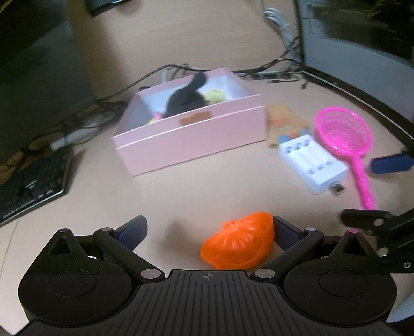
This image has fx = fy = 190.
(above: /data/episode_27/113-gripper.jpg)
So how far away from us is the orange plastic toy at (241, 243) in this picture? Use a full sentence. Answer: The orange plastic toy at (241, 243) sits 12.3 cm from the camera.
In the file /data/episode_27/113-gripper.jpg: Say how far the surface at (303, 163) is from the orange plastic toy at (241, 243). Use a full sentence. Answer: Measured in 3D, the distance from the surface at (303, 163) to the orange plastic toy at (241, 243) is 12.7 cm.
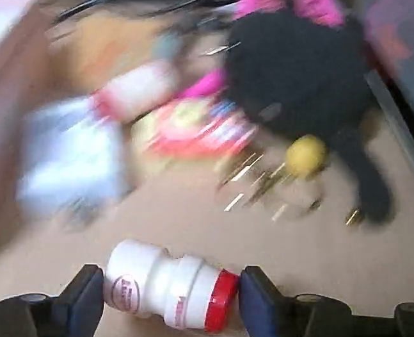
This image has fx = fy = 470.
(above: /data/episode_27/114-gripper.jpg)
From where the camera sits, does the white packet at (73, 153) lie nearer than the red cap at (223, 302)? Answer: no
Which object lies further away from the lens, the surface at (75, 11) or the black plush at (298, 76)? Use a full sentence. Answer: Given the surface at (75, 11) and the black plush at (298, 76), the farther one from the lens is the surface at (75, 11).
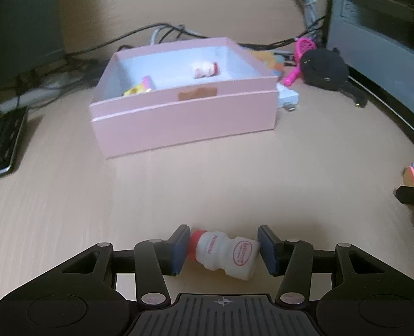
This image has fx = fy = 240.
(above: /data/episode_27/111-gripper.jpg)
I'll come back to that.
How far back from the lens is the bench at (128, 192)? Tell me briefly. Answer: The scene depth at the bench at (128, 192) is 20.9 cm.
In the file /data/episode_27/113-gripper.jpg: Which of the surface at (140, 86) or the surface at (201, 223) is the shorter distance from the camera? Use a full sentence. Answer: Measured from the camera, the closer of the surface at (140, 86) and the surface at (201, 223) is the surface at (201, 223).
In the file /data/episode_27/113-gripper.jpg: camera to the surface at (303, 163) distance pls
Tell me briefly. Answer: The depth of the surface at (303, 163) is 19.7 cm.
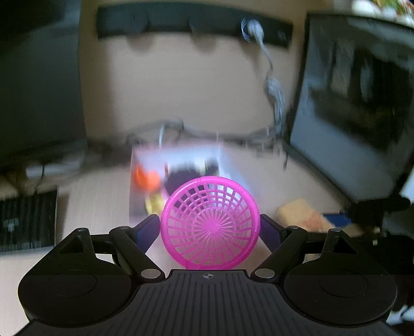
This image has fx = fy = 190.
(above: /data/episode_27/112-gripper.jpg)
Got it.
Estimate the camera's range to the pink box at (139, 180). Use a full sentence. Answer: The pink box at (139, 180) has a depth from the camera of 33.1 cm.
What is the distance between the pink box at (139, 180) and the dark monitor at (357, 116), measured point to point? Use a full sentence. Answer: As the crow flies, the pink box at (139, 180) to the dark monitor at (357, 116) is 44.7 cm.
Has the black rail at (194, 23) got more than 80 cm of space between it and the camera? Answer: no
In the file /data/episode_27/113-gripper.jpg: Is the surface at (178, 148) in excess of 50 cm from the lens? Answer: no
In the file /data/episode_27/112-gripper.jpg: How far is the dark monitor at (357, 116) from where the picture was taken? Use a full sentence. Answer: Along the camera's viewing axis, the dark monitor at (357, 116) is 29.5 cm out.
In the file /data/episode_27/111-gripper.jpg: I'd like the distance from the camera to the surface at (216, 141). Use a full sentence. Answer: The surface at (216, 141) lies at roughly 25.6 cm from the camera.
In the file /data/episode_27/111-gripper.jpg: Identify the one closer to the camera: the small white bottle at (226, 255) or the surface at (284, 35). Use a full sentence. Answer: For the small white bottle at (226, 255) versus the surface at (284, 35), closer to the camera is the small white bottle at (226, 255).
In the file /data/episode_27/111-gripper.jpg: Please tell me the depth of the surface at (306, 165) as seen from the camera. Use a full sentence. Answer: The surface at (306, 165) lies at roughly 22.5 cm from the camera.
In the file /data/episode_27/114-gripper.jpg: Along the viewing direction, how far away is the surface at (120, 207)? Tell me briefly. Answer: The depth of the surface at (120, 207) is 23.1 cm.
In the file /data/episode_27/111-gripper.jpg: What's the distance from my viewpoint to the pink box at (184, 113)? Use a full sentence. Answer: In camera coordinates, the pink box at (184, 113) has a depth of 22.8 cm.
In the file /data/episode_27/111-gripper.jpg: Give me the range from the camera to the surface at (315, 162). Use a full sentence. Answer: The surface at (315, 162) has a depth from the camera of 22.8 cm.
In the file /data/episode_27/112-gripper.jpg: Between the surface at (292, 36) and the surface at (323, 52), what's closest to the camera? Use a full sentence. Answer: For the surface at (292, 36) versus the surface at (323, 52), closer to the camera is the surface at (323, 52).
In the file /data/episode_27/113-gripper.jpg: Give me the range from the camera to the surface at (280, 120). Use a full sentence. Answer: In camera coordinates, the surface at (280, 120) has a depth of 26.2 cm.
